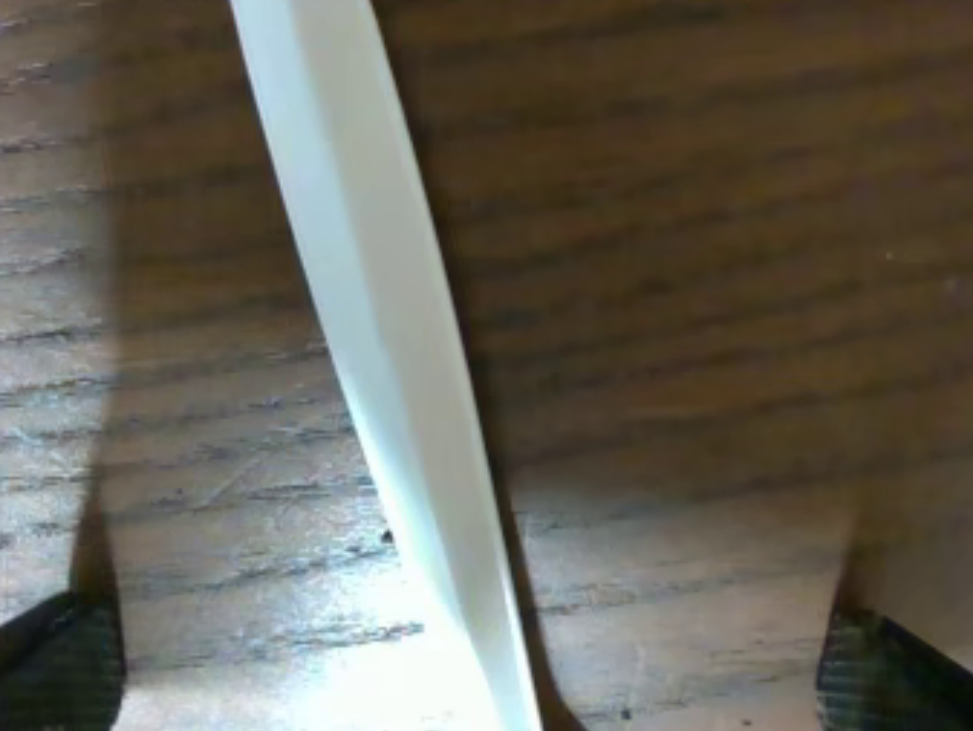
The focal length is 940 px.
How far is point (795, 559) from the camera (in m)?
0.092
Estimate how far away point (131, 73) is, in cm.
7.7
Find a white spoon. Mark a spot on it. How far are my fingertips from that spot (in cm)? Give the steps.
Where the fingertips would meet: at (460, 678), depth ≈ 9.5 cm
White spoon: at (339, 140), depth ≈ 7.8 cm
Forward = object depth - fingertip depth = 7.8 - 9.5 = -1.7 cm
Right of the fingertips ≈ -1.0 cm
Down from the fingertips ≈ -5.1 cm
Total distance = sqrt(forward^2 + right^2 + down^2) = sqrt((-1.7)^2 + (-1.0)^2 + (-5.1)^2) = 5.5 cm
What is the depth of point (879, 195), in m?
0.079
